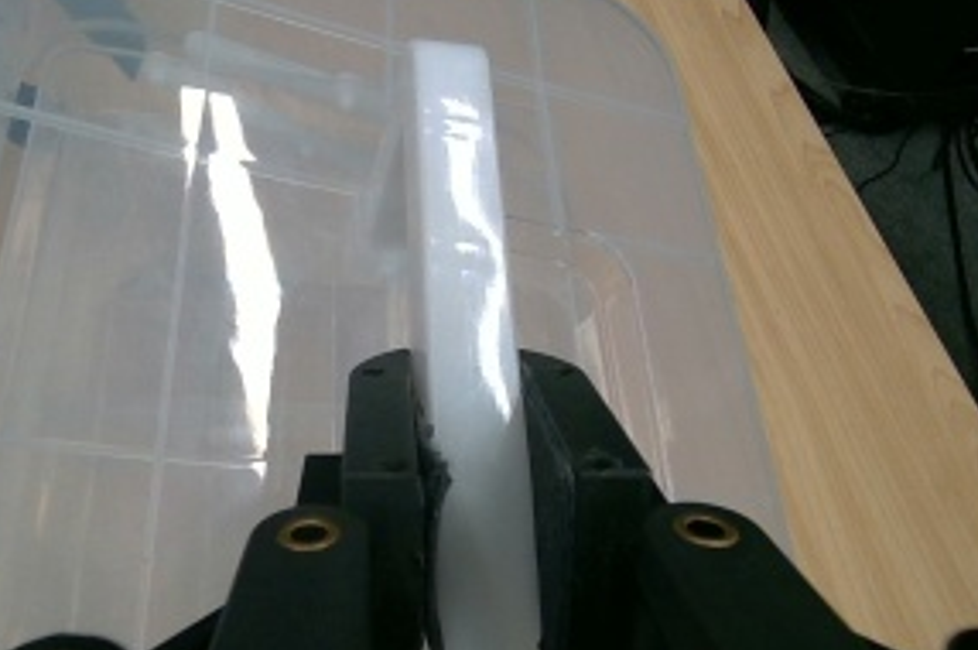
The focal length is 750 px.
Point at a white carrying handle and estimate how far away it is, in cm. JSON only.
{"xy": [453, 224], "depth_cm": 11.1}
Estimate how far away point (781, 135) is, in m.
0.48
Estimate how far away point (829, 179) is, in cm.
47.6
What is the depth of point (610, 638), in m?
0.08
